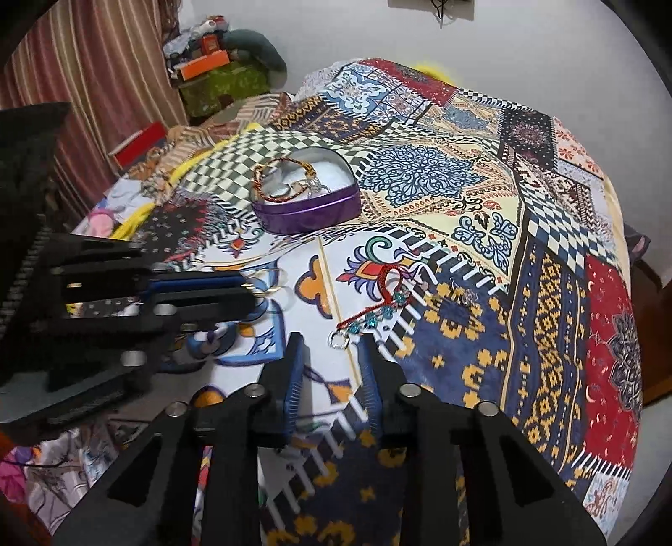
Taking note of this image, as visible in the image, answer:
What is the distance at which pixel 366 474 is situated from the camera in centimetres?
8.1

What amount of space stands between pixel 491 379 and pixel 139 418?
0.18 metres

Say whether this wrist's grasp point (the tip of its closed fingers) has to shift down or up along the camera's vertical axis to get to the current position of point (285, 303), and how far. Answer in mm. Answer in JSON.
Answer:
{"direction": "up", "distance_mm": 21}

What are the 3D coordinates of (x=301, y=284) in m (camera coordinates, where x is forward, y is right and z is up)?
(0.155, -0.016, -0.004)

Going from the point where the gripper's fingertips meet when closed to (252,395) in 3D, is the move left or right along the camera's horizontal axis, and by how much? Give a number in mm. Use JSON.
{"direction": "left", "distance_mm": 25}

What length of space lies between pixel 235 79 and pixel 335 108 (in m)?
1.25

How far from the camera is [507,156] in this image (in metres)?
0.29

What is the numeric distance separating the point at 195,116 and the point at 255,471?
1933 millimetres

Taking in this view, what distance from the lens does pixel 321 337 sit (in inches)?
5.23

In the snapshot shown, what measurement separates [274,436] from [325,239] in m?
0.14

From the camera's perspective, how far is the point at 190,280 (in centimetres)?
11.3

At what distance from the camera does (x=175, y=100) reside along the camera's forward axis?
1213mm

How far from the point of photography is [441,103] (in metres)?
0.47

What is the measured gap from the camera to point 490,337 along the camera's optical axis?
12.2cm

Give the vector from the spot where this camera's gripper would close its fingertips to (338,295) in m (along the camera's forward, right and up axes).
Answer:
(0.019, 0.005, 0.027)

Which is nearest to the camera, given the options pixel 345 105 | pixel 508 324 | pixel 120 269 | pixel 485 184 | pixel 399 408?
pixel 399 408

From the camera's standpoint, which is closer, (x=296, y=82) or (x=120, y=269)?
(x=120, y=269)

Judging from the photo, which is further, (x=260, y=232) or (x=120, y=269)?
(x=260, y=232)

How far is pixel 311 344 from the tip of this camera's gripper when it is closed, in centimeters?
1.0

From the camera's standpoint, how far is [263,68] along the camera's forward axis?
1234 mm

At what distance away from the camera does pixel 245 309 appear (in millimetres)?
125

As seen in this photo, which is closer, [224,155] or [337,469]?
[337,469]

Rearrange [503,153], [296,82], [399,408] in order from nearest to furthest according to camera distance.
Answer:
[399,408] → [503,153] → [296,82]

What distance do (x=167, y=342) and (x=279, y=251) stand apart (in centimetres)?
13.3

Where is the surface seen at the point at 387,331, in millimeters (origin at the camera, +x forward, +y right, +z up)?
(131, 31, -28)

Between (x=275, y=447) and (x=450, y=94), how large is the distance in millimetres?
774

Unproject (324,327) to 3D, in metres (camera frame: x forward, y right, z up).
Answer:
(0.136, -0.002, -0.027)
